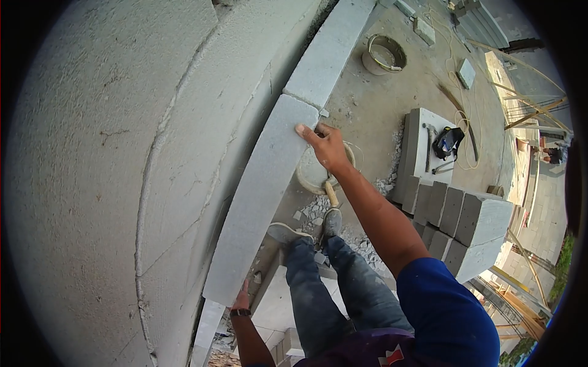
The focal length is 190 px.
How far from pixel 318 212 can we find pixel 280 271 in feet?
1.318

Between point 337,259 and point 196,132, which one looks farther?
point 337,259

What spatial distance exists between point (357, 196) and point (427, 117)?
0.931 meters

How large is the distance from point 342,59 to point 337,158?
25.3 cm

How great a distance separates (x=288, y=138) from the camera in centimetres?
39.4

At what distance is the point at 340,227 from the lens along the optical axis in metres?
1.095

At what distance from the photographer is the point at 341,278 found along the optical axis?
0.713 m

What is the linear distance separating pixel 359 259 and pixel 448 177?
87.1 centimetres

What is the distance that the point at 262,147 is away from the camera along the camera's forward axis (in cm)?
39.2

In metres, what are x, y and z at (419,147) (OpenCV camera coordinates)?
(0.712, -0.228, 0.878)

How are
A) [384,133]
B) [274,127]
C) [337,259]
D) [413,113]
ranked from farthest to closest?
1. [384,133]
2. [413,113]
3. [337,259]
4. [274,127]

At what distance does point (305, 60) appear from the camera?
0.364 meters

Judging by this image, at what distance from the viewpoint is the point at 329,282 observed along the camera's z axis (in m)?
0.991

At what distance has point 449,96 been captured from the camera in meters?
1.029

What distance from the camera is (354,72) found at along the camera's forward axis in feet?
3.157

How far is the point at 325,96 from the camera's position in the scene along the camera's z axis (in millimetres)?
385

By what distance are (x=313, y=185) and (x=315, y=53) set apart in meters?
0.642

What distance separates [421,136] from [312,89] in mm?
844

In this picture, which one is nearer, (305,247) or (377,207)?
(377,207)

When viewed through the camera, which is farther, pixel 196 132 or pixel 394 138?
pixel 394 138

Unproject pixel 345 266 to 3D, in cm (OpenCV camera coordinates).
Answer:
(21.3, 33.2, 71.6)

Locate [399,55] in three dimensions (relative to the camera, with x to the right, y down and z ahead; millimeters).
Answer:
(655, -821, 812)

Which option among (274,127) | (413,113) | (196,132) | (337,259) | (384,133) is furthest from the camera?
(384,133)
